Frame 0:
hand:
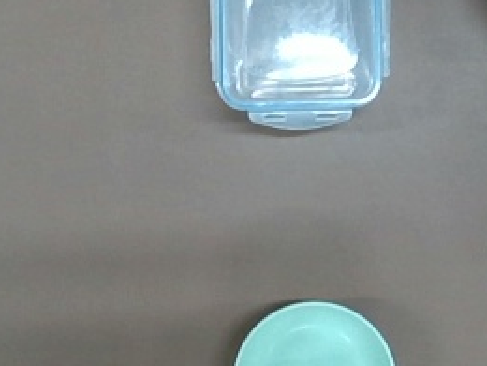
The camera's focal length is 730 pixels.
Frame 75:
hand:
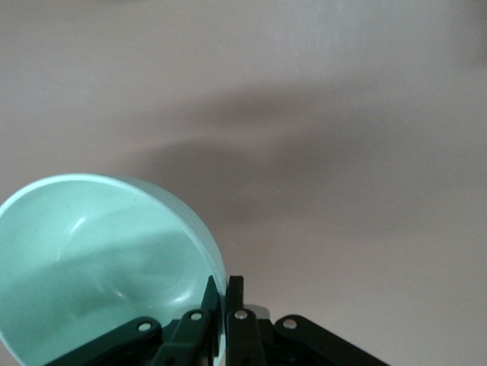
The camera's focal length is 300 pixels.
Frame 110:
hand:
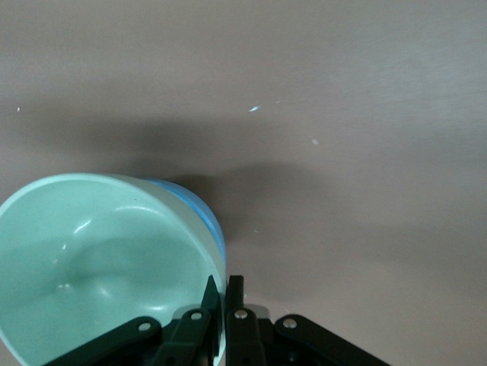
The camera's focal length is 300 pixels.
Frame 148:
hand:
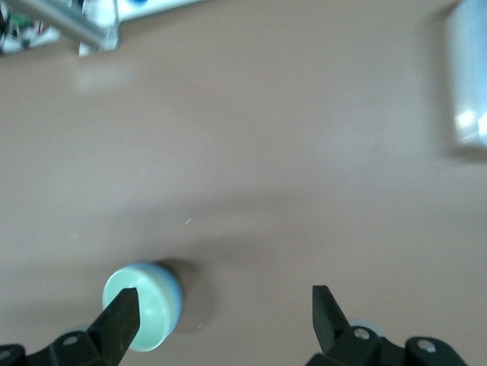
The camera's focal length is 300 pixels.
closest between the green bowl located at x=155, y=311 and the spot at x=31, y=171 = The green bowl located at x=155, y=311.
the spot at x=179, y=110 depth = 0.509 meters.
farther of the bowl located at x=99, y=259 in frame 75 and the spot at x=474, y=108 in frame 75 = The spot at x=474, y=108 in frame 75.
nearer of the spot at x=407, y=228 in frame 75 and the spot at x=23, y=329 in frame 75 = The spot at x=23, y=329 in frame 75.
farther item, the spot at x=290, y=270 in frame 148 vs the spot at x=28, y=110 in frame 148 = The spot at x=28, y=110 in frame 148.
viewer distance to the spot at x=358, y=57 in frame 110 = 0.224 meters.
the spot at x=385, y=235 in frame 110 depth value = 0.253 meters.
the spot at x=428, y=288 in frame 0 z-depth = 0.636 meters.
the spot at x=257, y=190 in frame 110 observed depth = 0.264 meters.
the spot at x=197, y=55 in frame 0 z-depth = 0.639 meters.
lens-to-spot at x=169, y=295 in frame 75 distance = 0.191 meters.
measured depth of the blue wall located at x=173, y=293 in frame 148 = 0.483 meters.
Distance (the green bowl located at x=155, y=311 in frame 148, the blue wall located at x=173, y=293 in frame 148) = 0.046 meters.
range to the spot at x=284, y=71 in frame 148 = 0.464 meters.
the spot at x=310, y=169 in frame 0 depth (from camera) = 0.637 meters.
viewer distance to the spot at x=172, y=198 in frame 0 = 0.645 meters.
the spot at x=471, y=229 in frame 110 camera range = 0.240 meters.
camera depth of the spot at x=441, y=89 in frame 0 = 0.627 meters.
